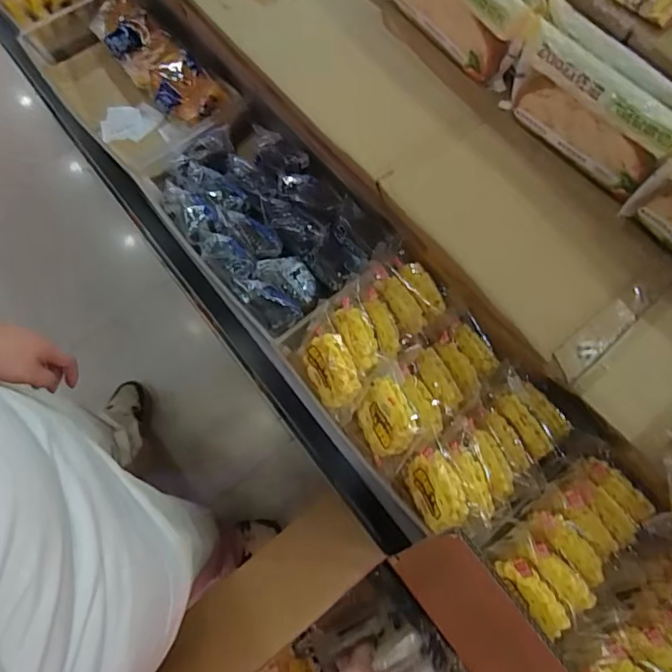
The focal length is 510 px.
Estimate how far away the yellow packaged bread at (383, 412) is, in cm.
56.0
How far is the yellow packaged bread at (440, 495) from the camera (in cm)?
53.1
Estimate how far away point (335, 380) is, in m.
0.561
